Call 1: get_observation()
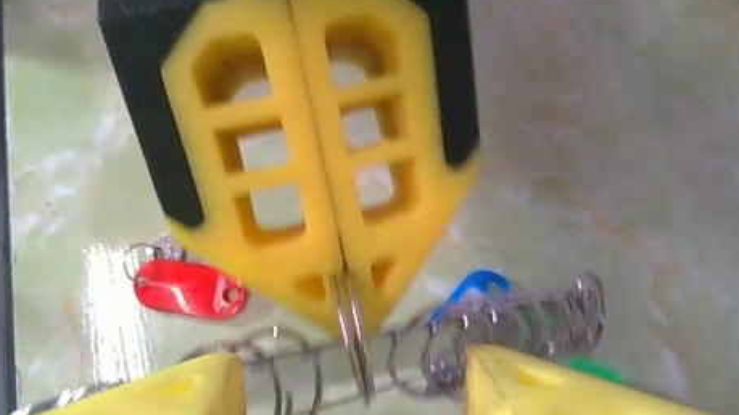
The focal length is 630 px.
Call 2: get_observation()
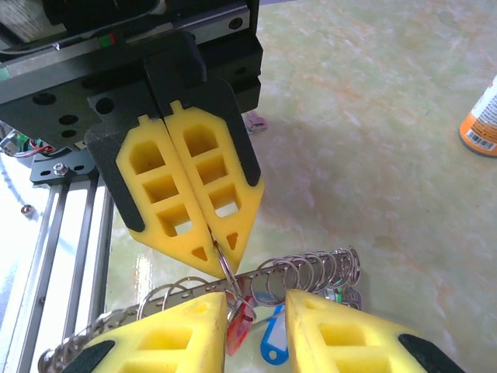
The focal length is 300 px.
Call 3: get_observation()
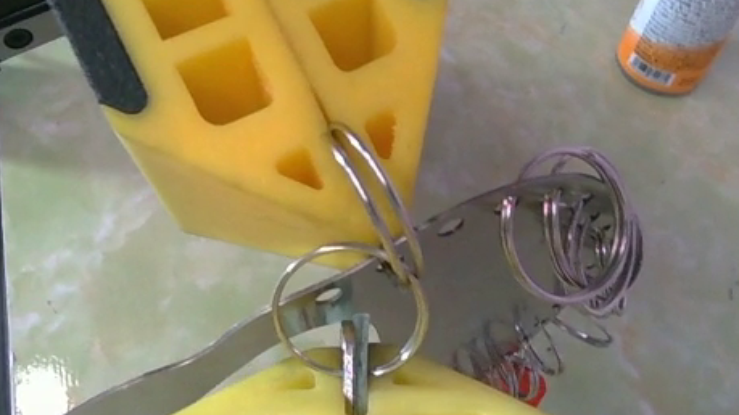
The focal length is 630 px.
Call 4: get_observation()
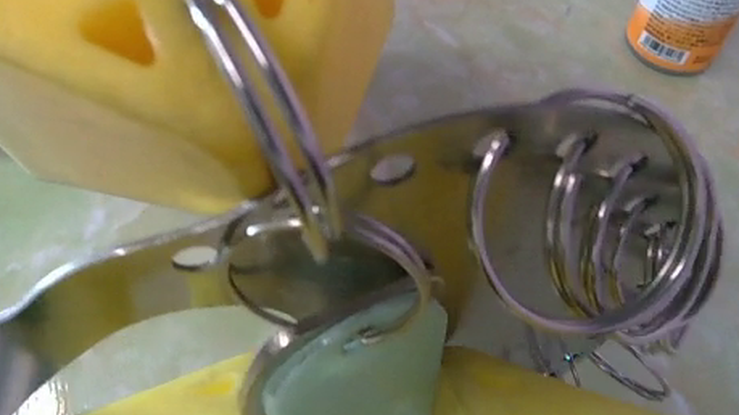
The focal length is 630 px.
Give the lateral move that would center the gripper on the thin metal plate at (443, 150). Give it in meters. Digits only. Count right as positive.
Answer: 0.010
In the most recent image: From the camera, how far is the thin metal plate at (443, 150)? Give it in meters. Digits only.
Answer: 0.070
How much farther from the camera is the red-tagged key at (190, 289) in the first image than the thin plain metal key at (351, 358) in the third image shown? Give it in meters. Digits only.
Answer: 0.181
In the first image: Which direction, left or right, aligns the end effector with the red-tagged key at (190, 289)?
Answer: left
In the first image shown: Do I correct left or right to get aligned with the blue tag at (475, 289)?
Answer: right
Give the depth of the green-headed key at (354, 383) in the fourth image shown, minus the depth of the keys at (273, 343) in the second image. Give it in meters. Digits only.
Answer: -0.134
